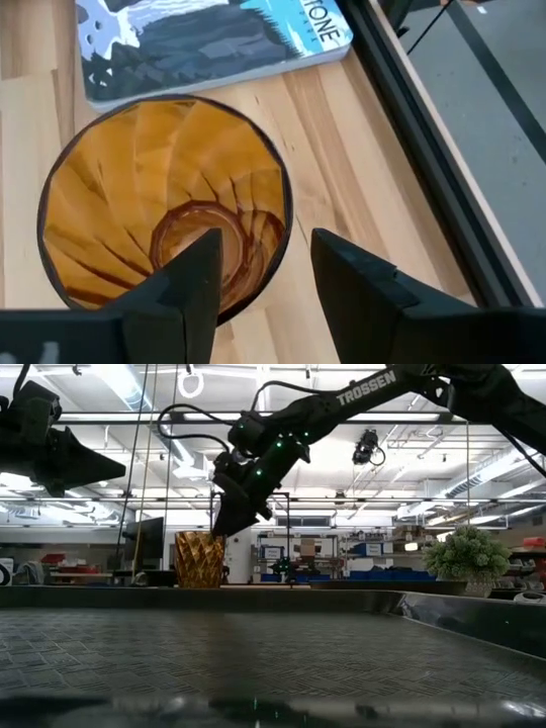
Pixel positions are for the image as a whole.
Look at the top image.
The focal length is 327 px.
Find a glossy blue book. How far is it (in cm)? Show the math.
Location: (214, 36)
Endpoints: (81, 56), (342, 56)
Size in the image = 342 - 81 = 261 px
True size ≈ 21.2 cm
Depth = focal length × true size / size in the image = 327 × 21.2 / 261 = 26.6 cm
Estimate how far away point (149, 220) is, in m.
0.140
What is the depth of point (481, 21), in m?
1.267
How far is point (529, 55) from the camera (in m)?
1.208
